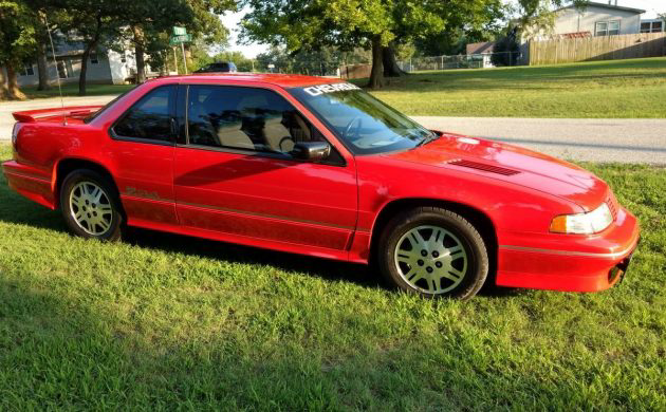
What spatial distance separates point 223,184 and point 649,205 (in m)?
4.23

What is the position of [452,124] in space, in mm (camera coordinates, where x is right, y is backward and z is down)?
(2738, -12039, -1870)

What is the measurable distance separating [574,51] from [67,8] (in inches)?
1529

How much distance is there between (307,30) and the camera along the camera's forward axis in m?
24.4

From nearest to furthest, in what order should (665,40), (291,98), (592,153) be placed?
(291,98)
(592,153)
(665,40)

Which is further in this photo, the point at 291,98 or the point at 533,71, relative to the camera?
the point at 533,71

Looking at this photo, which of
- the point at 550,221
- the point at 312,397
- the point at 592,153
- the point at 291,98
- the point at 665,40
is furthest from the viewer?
the point at 665,40

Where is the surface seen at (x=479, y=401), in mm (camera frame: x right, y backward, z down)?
(689, -2482, 923)

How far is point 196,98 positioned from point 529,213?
2.63 meters

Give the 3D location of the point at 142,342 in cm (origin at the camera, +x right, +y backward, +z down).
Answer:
(-109, -301, 78)

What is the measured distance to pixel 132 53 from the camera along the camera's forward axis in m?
45.3

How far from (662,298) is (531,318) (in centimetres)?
93

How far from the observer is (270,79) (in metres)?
4.12

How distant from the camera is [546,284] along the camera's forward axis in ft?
10.6

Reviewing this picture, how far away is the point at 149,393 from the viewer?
2.56m

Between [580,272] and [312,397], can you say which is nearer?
[312,397]

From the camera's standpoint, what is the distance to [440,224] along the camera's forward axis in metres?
3.38

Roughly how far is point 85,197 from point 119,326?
73.6 inches

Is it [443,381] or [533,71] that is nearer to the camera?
[443,381]

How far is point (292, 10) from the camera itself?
2580 cm

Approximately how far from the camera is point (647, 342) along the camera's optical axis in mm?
2934

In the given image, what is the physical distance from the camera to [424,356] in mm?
2834

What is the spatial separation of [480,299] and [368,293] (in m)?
0.75
